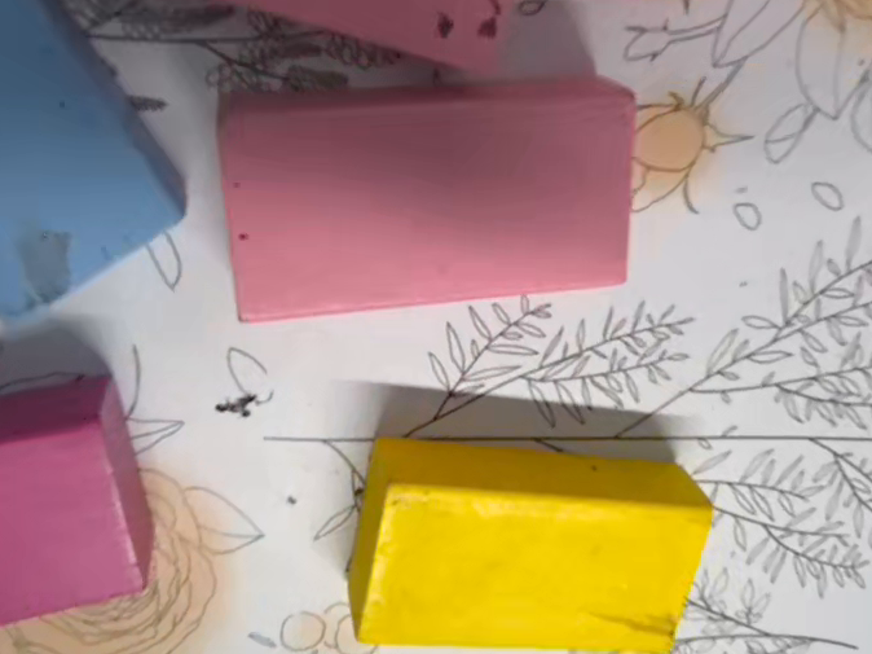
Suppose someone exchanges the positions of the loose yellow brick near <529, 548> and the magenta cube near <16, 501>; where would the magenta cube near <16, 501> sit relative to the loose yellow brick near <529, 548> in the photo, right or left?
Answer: right
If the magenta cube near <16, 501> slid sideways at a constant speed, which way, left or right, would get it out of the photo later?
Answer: right
